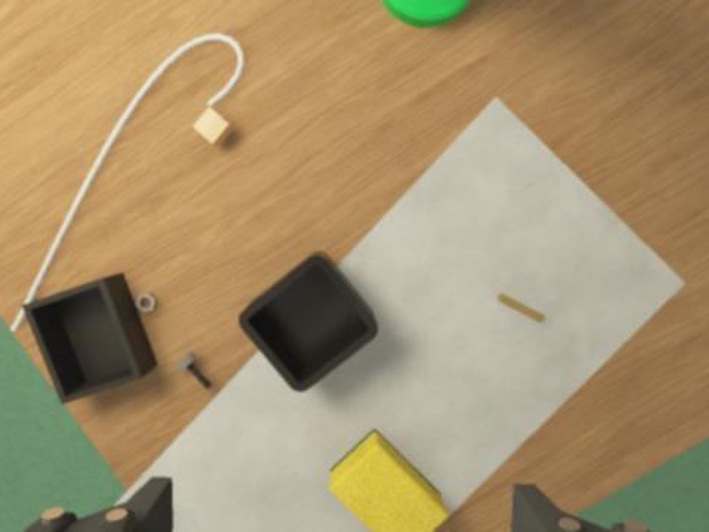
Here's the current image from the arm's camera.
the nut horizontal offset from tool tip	Left by 0.19 m.
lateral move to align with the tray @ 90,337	Left by 0.24 m.
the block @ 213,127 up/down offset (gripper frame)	Up by 0.15 m.
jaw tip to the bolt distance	0.35 m.
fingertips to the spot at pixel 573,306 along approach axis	0.33 m.
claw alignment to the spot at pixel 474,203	Right by 0.12 m and up by 0.09 m.
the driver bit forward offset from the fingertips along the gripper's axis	0.33 m.
